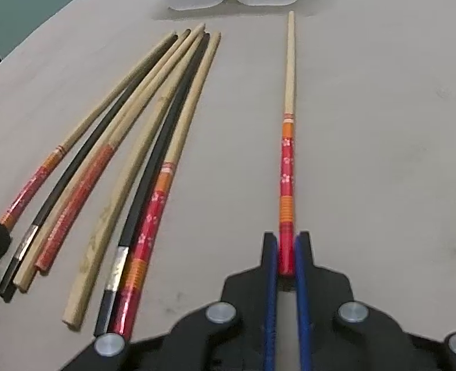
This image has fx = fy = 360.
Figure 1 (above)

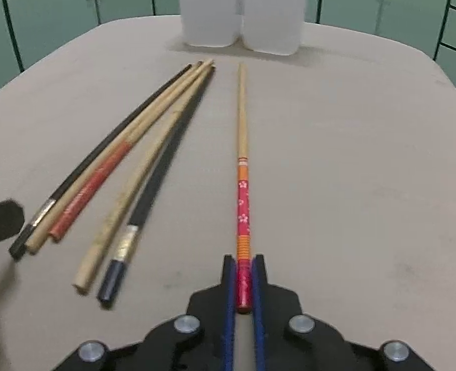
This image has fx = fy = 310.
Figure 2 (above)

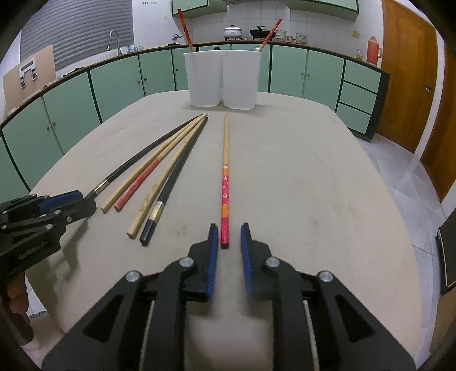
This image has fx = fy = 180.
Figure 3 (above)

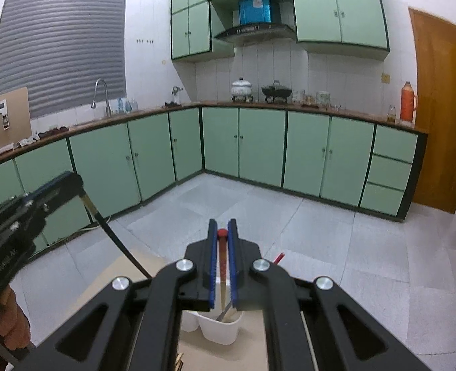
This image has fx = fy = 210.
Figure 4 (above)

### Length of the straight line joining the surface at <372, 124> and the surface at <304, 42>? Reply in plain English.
The actual distance between the surface at <372, 124> and the surface at <304, 42> is close to 86.9 cm.

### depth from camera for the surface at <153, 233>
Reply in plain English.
The surface at <153, 233> sits 138.7 cm from the camera.

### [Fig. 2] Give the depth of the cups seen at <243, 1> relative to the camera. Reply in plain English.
The scene depth at the cups seen at <243, 1> is 29.8 cm.

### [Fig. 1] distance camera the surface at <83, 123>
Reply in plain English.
The z-distance from the camera to the surface at <83, 123> is 22.4 cm.

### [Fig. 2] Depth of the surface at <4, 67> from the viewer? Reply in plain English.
The camera's distance to the surface at <4, 67> comes out to 110.3 cm.

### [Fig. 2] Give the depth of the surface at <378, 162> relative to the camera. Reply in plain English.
The surface at <378, 162> has a depth from the camera of 18.4 cm.

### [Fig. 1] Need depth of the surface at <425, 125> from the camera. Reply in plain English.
The surface at <425, 125> is at a depth of 16.6 cm.

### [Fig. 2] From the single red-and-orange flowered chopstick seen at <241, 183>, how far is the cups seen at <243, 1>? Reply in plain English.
The distance separating the single red-and-orange flowered chopstick seen at <241, 183> and the cups seen at <243, 1> is roughly 24.4 cm.

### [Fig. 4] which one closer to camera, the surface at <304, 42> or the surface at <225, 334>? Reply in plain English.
Weighing the surface at <304, 42> against the surface at <225, 334> for camera distance, the nearer is the surface at <225, 334>.

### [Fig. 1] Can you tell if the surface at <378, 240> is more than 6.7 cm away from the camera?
yep

